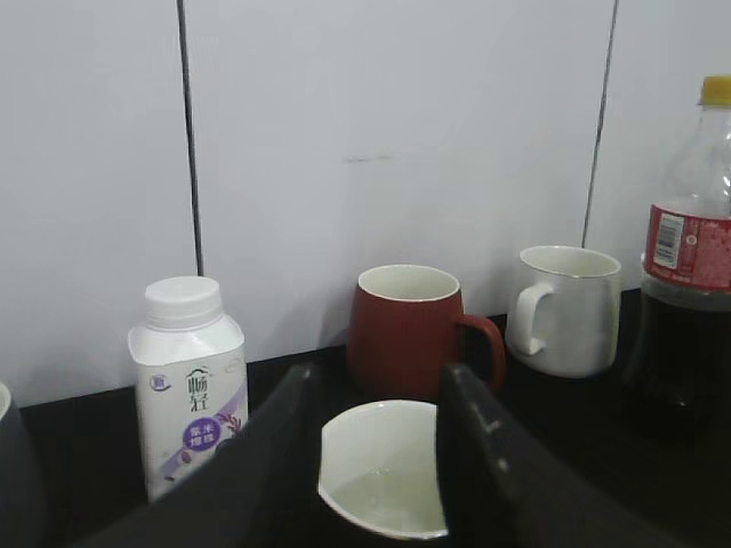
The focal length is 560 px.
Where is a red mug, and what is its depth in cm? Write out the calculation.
Position in the image: (407, 319)
Edge pixels: (350, 332), (499, 332)
Span in the image = 499 - 350 = 149 px
Physical span: about 11.1 cm
Depth = focal length * physical span / span in the image = 560 * 11.1 / 149 = 41.7 cm
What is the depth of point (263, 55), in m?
0.410
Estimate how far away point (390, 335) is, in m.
0.403
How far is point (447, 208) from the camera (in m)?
0.521
